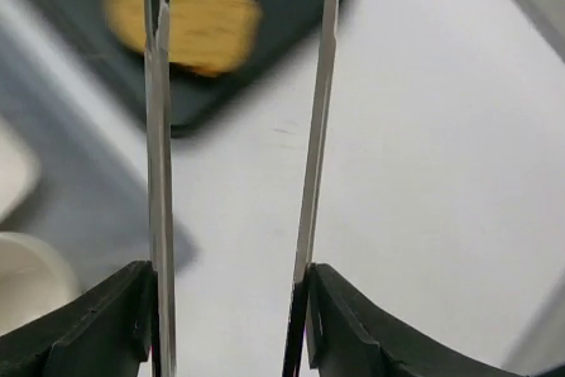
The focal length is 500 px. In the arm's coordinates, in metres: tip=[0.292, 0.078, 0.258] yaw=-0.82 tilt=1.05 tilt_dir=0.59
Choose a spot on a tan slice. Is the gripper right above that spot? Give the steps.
Tan slice: at (214, 20)
Spot straight below the gripper: (159, 283)
Offset right in the picture ≈ 0.035 m
Offset up in the picture ≈ 0.209 m
Picture right, in the arm's axes = (cos(yaw), sin(yaw)) = (cos(-0.82), sin(-0.82)) = (0.682, -0.731)
Picture up, in the arm's axes = (-sin(yaw), cos(yaw)) = (0.731, 0.682)
Move = offset right · picture right + offset up · picture up = 0.035 · (0.682, -0.731) + 0.209 · (0.731, 0.682) = (0.177, 0.117) m
Target = tip + move = (0.292, 0.078) + (0.177, 0.117) = (0.469, 0.195) m
Distance to move = √(0.177² + 0.117²) = 0.212 m
Lined up (within 0.02 m)? 0.212 ≥ 0.02, so no
